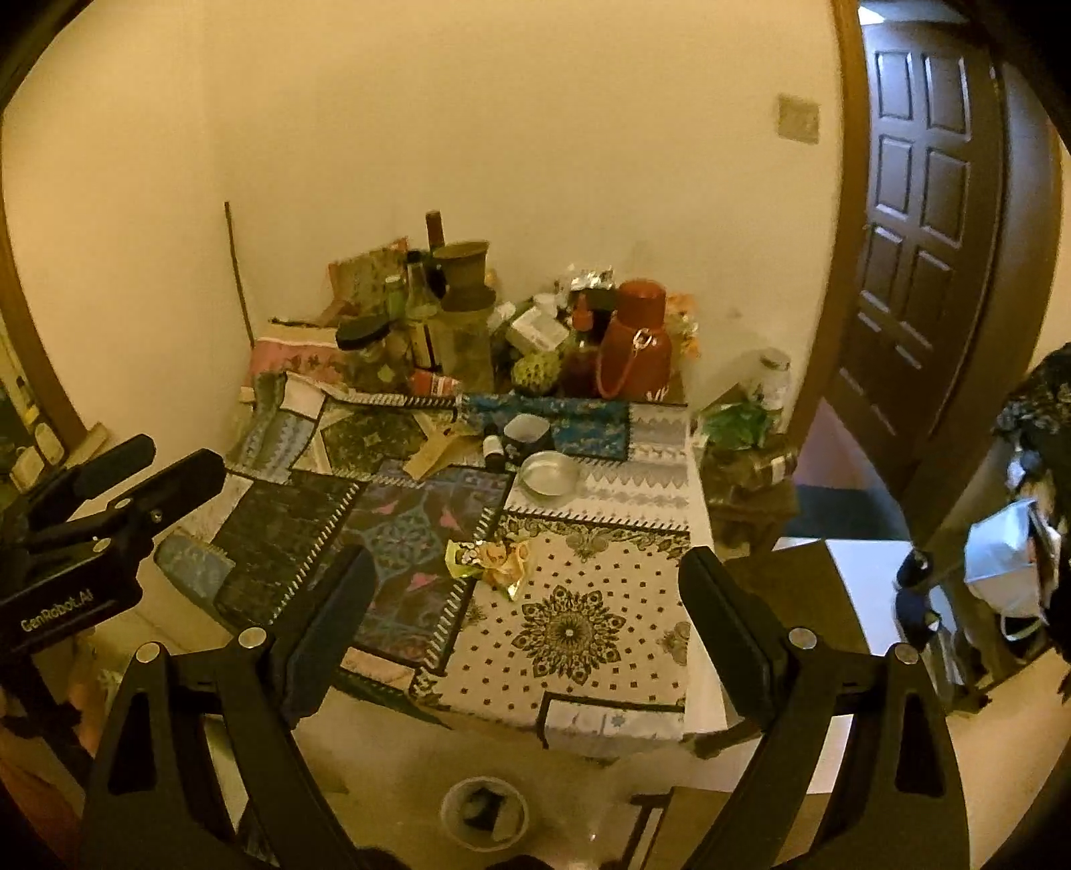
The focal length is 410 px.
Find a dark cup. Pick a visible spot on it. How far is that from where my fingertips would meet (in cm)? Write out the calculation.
Where the fingertips would meet: at (527, 556), depth ≈ 12.9 cm
Dark cup: at (526, 433), depth ≈ 52.1 cm
Ahead = object depth - fingertip depth = 52.1 - 12.9 = 39.2 cm
Right of the fingertips ≈ 0.2 cm
Down from the fingertips ≈ -4.9 cm
Straight-line distance = sqrt(ahead^2 + right^2 + down^2) = sqrt(39.2^2 + 0.2^2 + (-4.9)^2) = 39.5 cm
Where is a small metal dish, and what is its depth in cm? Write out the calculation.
Location: (548, 472)
Edges: (521, 466), (577, 484)
Apparent span = sqrt((577 - 521)^2 + (484 - 466)^2) = 59 px
Physical span ≈ 7.2 cm
Distance from the camera = focal length * physical span / apparent span = 410 * 7.2 / 59 = 50.0 cm
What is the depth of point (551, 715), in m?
0.290
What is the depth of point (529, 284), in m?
0.819
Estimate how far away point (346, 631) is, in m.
0.087
